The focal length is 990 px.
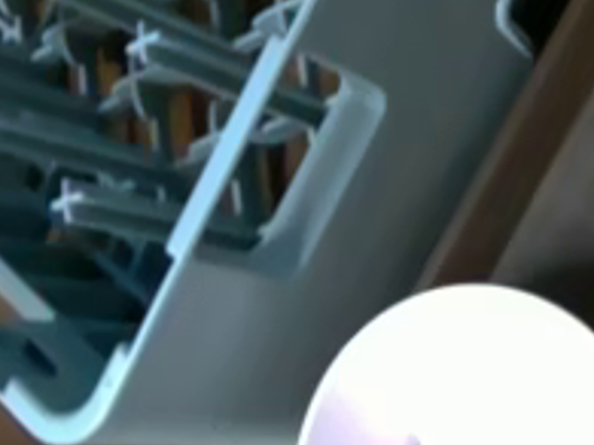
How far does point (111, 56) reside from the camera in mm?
449

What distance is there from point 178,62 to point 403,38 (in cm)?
11.7

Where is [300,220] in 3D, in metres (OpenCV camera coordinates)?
(0.002, 0.000, 0.301)

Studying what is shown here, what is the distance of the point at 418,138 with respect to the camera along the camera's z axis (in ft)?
1.01

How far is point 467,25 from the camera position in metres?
0.30

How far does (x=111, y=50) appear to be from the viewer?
1.476ft

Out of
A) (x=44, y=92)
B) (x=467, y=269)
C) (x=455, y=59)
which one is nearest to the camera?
(x=455, y=59)

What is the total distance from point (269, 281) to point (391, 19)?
0.273 feet

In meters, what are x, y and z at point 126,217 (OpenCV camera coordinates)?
(-0.052, -0.001, 0.335)

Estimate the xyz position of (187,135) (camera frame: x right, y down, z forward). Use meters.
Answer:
(-0.040, -0.033, 0.412)

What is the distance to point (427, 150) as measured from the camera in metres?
0.31

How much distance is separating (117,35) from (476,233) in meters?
0.20

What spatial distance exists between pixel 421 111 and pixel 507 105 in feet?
0.12

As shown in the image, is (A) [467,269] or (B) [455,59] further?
(A) [467,269]

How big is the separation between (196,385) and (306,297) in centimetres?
4.2

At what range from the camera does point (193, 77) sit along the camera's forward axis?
38.3cm

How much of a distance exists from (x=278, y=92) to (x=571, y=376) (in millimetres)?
113

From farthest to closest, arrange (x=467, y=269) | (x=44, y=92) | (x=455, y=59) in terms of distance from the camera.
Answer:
1. (x=44, y=92)
2. (x=467, y=269)
3. (x=455, y=59)

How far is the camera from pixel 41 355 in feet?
1.12

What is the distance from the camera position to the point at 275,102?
0.895ft

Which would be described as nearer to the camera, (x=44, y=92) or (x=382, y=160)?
(x=382, y=160)

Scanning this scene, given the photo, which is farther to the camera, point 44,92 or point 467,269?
point 44,92

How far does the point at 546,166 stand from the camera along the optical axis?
12.35 inches
